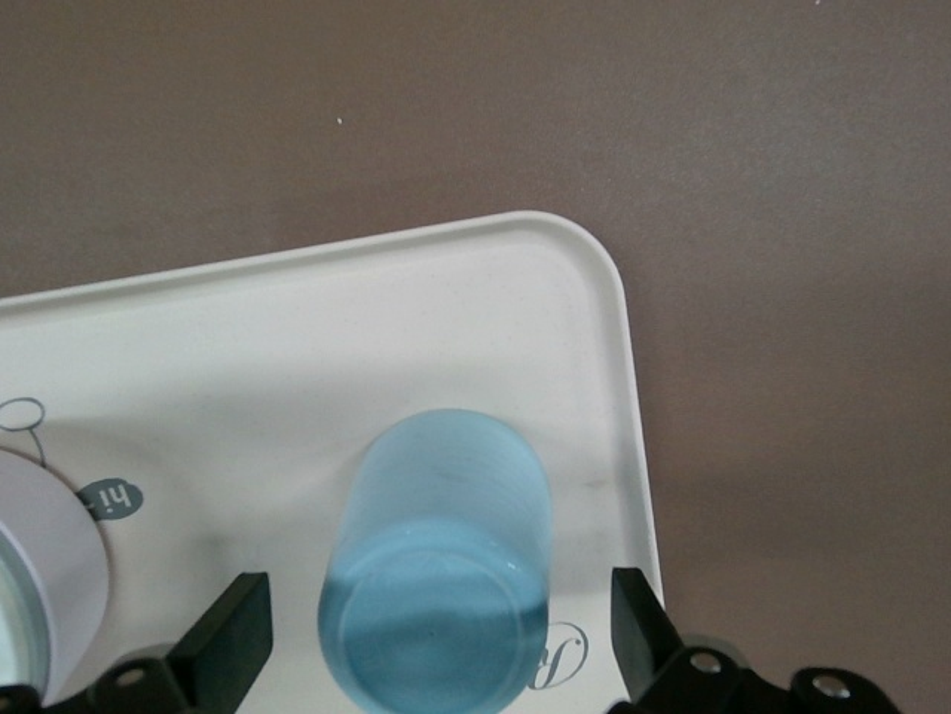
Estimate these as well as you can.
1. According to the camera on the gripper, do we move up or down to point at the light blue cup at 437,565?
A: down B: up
B
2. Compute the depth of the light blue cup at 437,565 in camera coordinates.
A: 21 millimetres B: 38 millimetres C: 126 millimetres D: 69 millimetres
C
